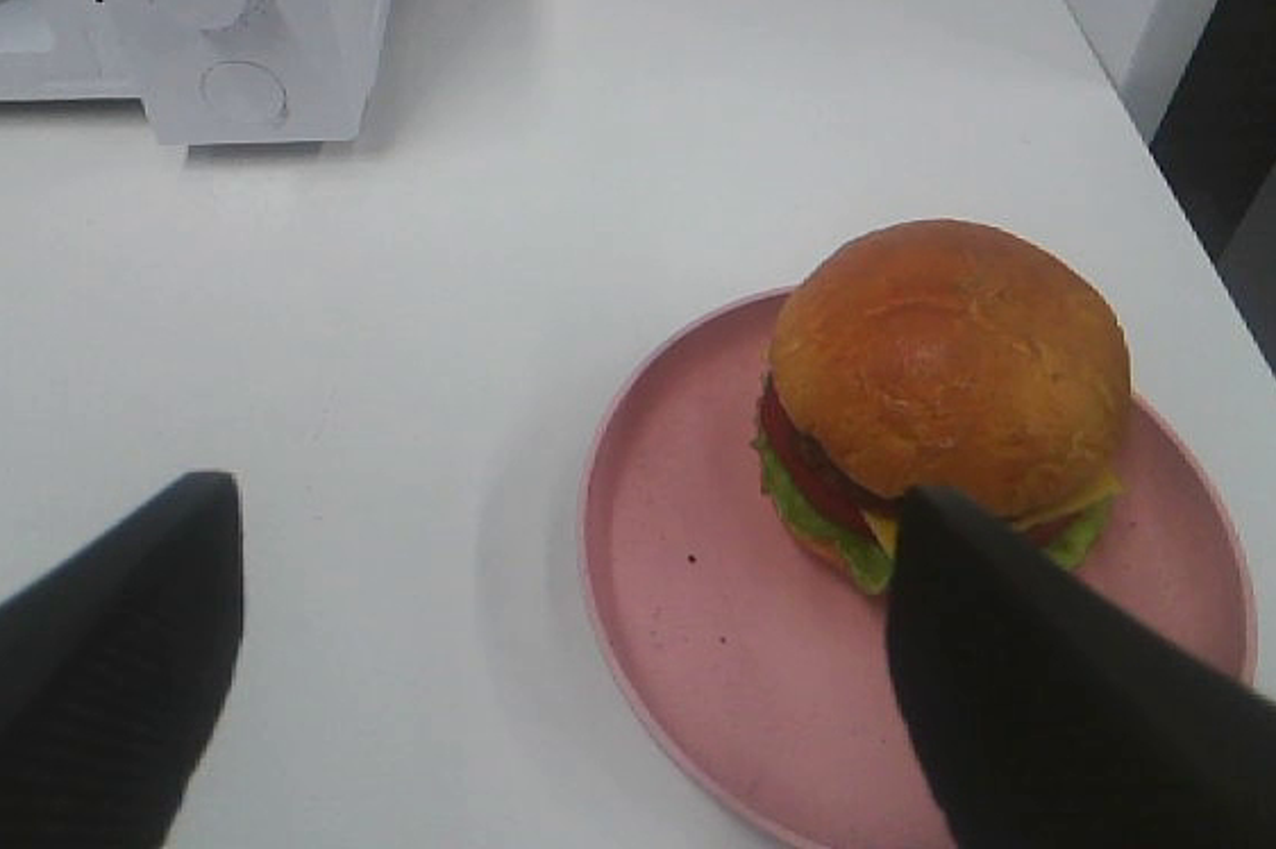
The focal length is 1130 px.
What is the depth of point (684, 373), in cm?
42.3
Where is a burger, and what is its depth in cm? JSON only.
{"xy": [945, 407], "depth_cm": 32.3}
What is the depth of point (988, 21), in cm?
59.2
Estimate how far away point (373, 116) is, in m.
0.546
